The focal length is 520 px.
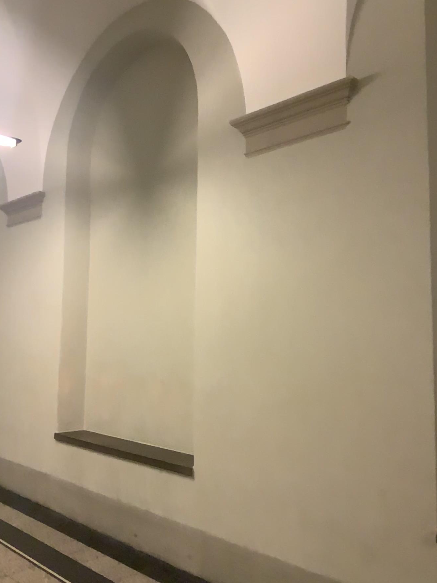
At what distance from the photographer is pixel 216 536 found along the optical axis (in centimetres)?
348

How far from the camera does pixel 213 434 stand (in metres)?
3.56

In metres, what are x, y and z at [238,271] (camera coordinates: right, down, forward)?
(0.13, -0.13, 3.47)

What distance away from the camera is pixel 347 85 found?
298 centimetres

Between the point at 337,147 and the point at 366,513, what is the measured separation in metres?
2.01

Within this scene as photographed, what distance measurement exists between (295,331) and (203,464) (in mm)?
1198

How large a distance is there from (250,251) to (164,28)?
2.16 m

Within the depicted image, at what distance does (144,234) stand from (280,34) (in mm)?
2030

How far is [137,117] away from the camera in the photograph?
4798 millimetres

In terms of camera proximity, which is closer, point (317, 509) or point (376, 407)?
point (376, 407)

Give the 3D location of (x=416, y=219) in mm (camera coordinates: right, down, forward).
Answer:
(1006, -366, 2654)

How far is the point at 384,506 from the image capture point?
269 cm

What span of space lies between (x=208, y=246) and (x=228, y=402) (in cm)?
107

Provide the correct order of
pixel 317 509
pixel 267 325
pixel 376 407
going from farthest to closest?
pixel 267 325 → pixel 317 509 → pixel 376 407

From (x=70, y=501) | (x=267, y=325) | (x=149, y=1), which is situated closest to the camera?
(x=267, y=325)

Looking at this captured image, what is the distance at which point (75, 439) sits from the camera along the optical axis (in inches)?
186

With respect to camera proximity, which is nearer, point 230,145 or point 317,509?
point 317,509

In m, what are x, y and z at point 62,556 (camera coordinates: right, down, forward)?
(-1.11, 1.89, 3.80)

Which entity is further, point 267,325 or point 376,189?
point 267,325

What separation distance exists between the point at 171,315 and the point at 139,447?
1.06 metres

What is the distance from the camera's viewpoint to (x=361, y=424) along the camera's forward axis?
2801 millimetres

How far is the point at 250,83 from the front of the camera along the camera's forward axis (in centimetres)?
348

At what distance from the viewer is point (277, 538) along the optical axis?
3125 millimetres
